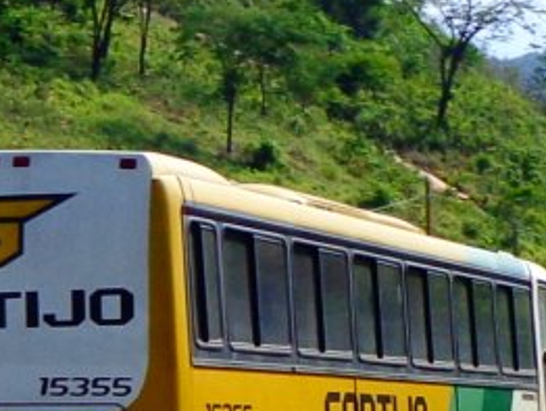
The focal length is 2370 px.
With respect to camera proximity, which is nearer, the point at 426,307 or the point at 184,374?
the point at 184,374

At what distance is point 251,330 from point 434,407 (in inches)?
168

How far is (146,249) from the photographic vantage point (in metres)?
15.0

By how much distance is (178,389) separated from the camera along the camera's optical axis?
14.8m

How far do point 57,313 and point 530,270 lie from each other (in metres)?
8.97

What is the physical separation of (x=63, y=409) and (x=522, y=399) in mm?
8640

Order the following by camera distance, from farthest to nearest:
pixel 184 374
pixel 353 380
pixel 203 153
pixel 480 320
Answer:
1. pixel 203 153
2. pixel 480 320
3. pixel 353 380
4. pixel 184 374

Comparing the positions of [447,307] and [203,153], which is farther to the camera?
[203,153]

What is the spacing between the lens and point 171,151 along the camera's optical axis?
256ft

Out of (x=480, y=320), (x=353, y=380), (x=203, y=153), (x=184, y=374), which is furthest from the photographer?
(x=203, y=153)

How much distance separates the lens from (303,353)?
56.2 feet

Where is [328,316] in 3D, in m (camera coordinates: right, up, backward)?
(0.41, -0.82, -17.71)

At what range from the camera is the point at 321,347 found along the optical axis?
17533 mm

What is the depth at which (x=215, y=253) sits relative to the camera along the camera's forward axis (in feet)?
51.8

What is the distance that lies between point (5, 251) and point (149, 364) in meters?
1.28

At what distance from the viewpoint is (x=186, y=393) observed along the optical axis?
1488 cm

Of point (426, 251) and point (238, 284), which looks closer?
point (238, 284)

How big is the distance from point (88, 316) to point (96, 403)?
570 millimetres

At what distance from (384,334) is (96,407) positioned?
4523 mm

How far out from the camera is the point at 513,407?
881 inches

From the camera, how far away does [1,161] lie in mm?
15443

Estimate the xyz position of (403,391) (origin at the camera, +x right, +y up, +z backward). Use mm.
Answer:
(1060, -1513, -19302)

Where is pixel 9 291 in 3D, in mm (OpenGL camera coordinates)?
(-1684, -549, -15311)
